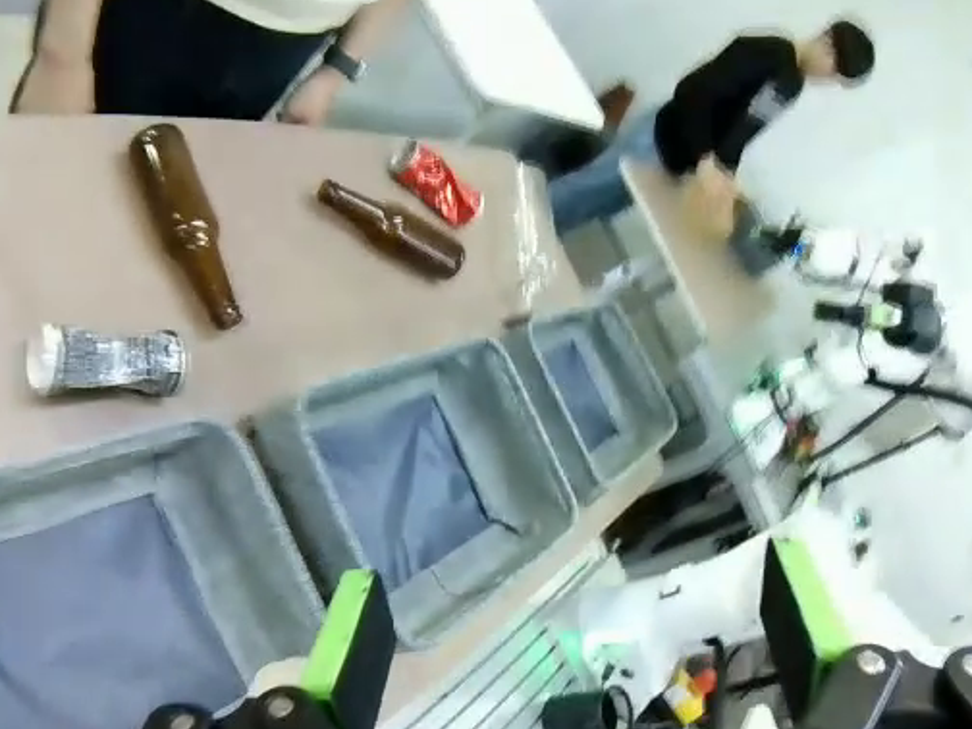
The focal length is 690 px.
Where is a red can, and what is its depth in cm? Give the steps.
Pixel: (417, 164)
Edge pixels: (397, 151), (475, 214)
Size in pixels = √((475 − 397)² + (214 − 151)²) = 100 px
Real size ≈ 13.1 cm
Depth = focal length × real size ÷ size in pixels = 690 × 13.1 ÷ 100 = 90.4 cm
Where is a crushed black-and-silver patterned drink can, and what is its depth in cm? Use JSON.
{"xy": [66, 357], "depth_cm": 40.8}
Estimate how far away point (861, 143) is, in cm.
302.3
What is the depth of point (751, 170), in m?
3.437
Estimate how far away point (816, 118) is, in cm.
315.1
